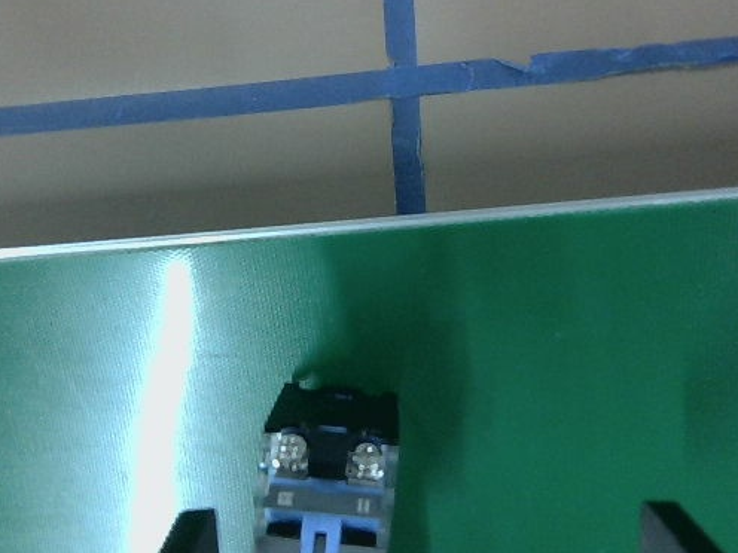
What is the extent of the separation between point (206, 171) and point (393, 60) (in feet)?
0.247

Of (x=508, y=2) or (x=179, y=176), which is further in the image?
(x=179, y=176)

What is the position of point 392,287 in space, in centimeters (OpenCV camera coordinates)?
(0.6, 0.3, 17.0)

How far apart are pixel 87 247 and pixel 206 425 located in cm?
5.6

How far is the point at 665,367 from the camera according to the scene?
0.166 metres

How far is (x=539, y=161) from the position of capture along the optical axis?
22.9 cm

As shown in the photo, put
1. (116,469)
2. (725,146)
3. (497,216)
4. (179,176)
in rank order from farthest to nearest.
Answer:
(179,176) > (725,146) > (116,469) > (497,216)

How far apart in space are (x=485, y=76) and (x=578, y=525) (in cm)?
13.9

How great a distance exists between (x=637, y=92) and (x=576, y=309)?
95 millimetres

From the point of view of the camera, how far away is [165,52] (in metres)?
0.237

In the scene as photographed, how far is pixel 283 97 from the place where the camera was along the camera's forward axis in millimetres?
235

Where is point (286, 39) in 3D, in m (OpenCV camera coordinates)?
(-0.028, -0.080, 0.232)

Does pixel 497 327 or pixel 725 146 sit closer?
pixel 497 327

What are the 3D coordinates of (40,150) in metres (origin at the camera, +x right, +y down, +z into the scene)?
(-0.118, -0.045, 0.248)

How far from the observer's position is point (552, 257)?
0.164 metres

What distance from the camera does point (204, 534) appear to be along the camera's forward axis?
13.5 cm

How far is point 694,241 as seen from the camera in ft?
0.524

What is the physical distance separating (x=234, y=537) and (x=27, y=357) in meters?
0.073

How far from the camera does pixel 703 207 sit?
0.158m

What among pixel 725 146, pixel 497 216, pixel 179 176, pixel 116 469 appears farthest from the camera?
pixel 179 176

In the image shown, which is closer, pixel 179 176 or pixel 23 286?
pixel 23 286

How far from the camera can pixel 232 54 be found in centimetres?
23.5
